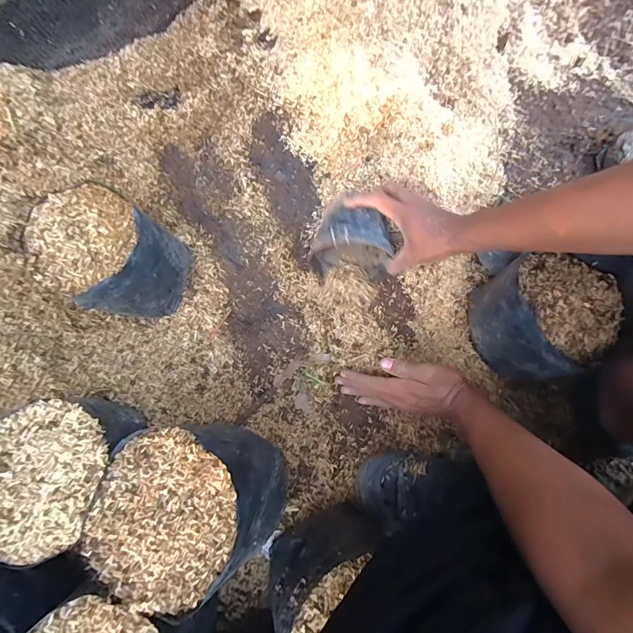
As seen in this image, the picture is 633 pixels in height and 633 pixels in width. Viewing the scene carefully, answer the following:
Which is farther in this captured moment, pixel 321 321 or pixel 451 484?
pixel 321 321

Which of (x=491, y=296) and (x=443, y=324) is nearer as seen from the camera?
(x=491, y=296)

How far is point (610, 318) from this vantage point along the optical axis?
433 millimetres

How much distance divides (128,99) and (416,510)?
0.821m

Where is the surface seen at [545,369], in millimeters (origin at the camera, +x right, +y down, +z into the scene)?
(282, 65, 452)

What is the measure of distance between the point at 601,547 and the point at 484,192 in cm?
54.7

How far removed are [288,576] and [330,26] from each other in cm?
86.2

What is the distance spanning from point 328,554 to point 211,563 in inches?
4.49

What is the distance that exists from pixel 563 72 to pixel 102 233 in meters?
0.862

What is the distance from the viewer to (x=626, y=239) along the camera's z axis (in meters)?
0.327

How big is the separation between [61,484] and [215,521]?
16.8 centimetres

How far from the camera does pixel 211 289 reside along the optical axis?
24.20 inches

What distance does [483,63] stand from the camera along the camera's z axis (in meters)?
0.655

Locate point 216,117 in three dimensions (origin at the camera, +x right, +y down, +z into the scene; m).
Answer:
(-0.193, -0.382, 0.706)

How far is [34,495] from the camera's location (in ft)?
1.233

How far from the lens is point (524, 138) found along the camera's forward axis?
667mm

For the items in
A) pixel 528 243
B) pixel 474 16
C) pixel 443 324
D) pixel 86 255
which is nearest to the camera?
pixel 528 243

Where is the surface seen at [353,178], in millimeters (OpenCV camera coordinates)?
(63, -235, 627)

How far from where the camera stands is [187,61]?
72.3 centimetres

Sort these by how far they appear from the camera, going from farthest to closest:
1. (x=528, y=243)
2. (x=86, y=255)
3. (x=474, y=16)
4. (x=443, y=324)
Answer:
(x=474, y=16) → (x=443, y=324) → (x=86, y=255) → (x=528, y=243)

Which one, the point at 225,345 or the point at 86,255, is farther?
the point at 225,345

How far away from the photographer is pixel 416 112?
0.580 m

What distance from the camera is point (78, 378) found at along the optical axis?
0.510 metres
